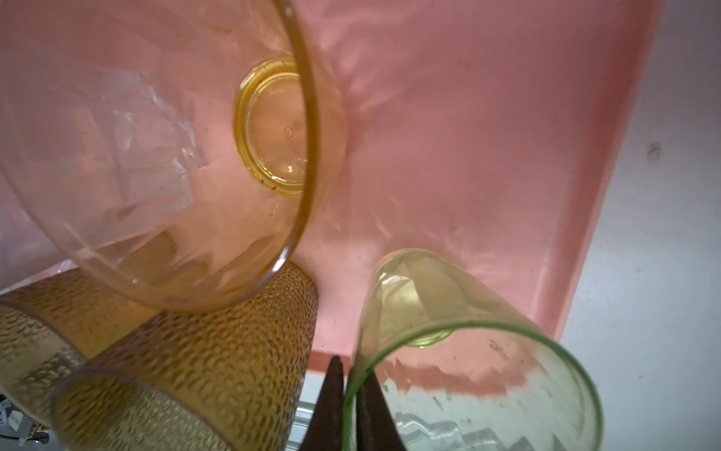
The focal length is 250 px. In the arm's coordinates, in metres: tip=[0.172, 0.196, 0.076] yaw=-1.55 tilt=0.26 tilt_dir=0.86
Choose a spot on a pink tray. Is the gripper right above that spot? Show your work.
Pink tray: pixel (489, 91)
Spot straight below the gripper: (370, 279)
Offset right in the picture ≈ 0.053 m
Offset up in the picture ≈ 0.098 m
Picture right, in the arm's axes = (cos(yaw), sin(yaw)) = (cos(-1.55), sin(-1.55)) = (0.021, -1.000)
Picture up, in the arm's axes = (-sin(yaw), cos(yaw)) = (1.000, 0.021)
Move = offset right × picture right + offset up × picture up = 0.053 × (0.021, -1.000) + 0.098 × (1.000, 0.021) = (0.099, -0.051) m
Target = tip + move = (0.172, 0.196) + (0.099, -0.051) = (0.271, 0.145) m
Distance to move = √(0.099² + (-0.051)²) = 0.111 m
Lined up (within 0.02 m)? 0.111 ≥ 0.02, so no
